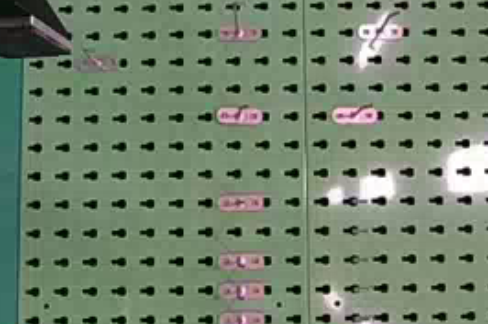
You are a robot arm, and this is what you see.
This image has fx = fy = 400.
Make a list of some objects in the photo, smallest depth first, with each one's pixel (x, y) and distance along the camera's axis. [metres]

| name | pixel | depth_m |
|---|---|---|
| pink pegboard hook | [239, 290] | 0.677 |
| pink pegboard hook | [232, 260] | 0.678 |
| pink pegboard hook | [228, 202] | 0.684 |
| pink pegboard hook | [243, 116] | 0.687 |
| pink pegboard hook | [366, 114] | 0.689 |
| pink pegboard hook | [90, 63] | 0.697 |
| pink pegboard hook | [235, 32] | 0.699 |

